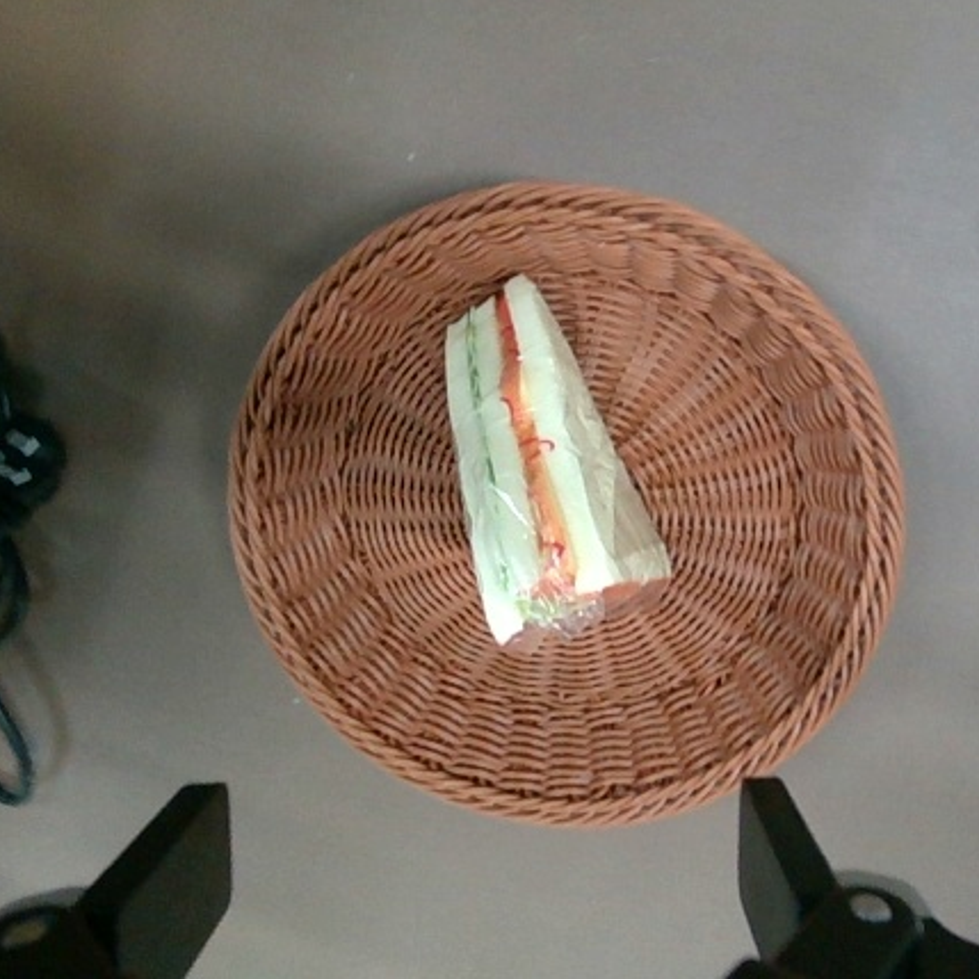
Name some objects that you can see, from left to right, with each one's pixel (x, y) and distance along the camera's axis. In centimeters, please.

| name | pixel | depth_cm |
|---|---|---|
| wrapped sandwich | [562, 535] | 31.2 |
| brown wicker basket | [754, 430] | 40.5 |

